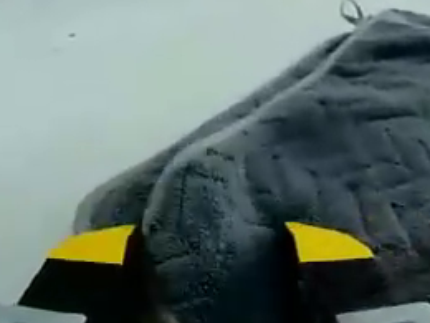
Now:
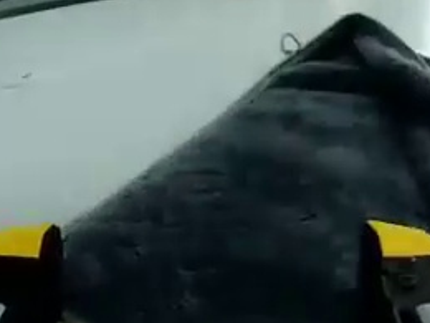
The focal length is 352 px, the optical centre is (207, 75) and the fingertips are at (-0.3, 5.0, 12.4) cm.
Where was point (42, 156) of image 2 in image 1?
[87, 115]
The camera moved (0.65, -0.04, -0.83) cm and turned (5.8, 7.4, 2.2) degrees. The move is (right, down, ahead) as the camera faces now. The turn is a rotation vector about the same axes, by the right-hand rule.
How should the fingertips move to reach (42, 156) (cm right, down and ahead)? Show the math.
Match in image 1: (87, 115)
Lens distortion: too large to triangulate
Depth by eye ≈ 23.5 cm
Right of the camera ≈ -12.3 cm
Down from the camera ≈ 6.0 cm
From the fingertips = (right, down, depth) - fingertips = (-12.3, 6.0, 23.5) - (-0.3, 5.0, 12.4) = (-12.0, 1.0, 11.1) cm
Between the fingers? no
